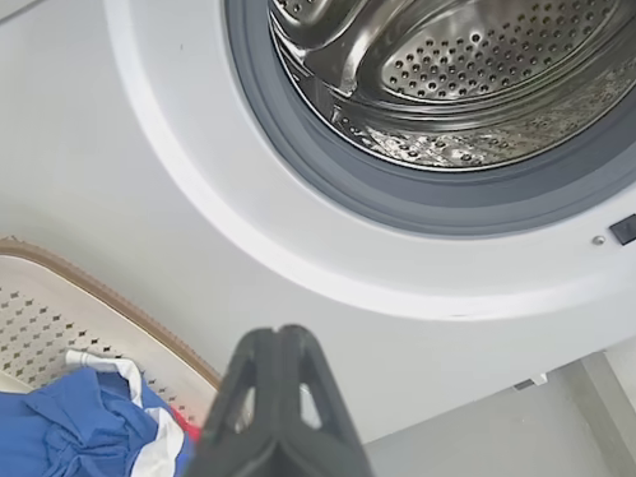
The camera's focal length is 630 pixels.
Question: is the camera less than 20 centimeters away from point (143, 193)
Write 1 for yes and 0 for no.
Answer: 0

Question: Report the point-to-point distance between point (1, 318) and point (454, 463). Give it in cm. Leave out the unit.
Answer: 82.0

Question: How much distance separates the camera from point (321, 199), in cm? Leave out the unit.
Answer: 52.1

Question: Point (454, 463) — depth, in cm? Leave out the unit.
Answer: 107.4

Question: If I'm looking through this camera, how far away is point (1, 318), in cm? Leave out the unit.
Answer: 51.7

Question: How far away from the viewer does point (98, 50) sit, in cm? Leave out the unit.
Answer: 44.7

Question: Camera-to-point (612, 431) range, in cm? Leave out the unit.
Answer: 175.9

